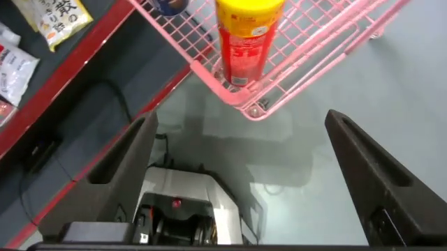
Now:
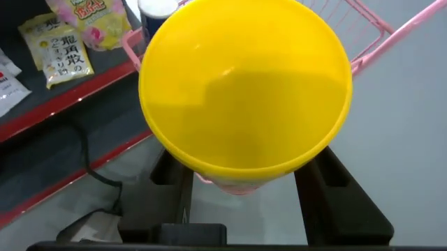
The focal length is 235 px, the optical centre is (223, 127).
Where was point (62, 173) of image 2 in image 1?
[112, 131]
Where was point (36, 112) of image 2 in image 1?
[54, 81]
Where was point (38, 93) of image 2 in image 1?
[46, 59]
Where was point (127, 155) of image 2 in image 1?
[166, 103]
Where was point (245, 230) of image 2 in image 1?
[304, 161]
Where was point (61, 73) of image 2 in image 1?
[58, 29]
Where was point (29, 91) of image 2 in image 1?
[37, 59]
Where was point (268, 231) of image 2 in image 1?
[331, 159]
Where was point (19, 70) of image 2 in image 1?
[18, 37]
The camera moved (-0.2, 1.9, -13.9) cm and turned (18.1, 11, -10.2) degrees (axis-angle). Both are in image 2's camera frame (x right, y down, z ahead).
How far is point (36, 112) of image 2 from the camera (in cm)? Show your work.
Same point in image 1: (54, 81)
Lens distortion: small
Corrected for the turn = (54, 81) rotated by (-18.1, -11, 10.2) degrees = (-12, 117)
Shift in x = -12 - 36 = -48 px
Pixels from centre = -12 - 223 = -235 px
Depth = (focal length * move right - pixels from centre * move ahead) / shift = (235 * (-0.2) - (-235) * (-13.9)) / (-48) = (-47 - 3266.5) / (-48) = -3313.5 / (-48) = 69.0 cm
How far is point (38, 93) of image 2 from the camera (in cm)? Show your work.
Same point in image 1: (46, 59)
Lens distortion: small
Corrected for the turn = (46, 59) rotated by (-18.1, -11, 10.2) degrees = (-10, 92)
Shift in x = -10 - 38 = -48 px
Pixels from centre = -10 - 223 = -233 px
Depth = (focal length * move right - pixels from centre * move ahead) / shift = (235 * (-0.2) - (-233) * (-13.9)) / (-48) = (-47 - 3238.7) / (-48) = -3285.7 / (-48) = 68.5 cm
